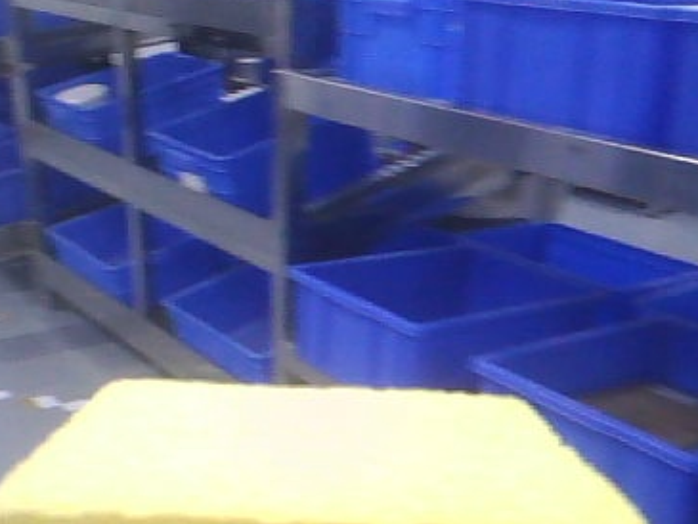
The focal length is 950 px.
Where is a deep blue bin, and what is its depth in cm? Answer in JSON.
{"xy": [404, 291], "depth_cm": 181.2}
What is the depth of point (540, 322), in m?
1.561
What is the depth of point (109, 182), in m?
2.310
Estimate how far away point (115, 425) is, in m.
0.095
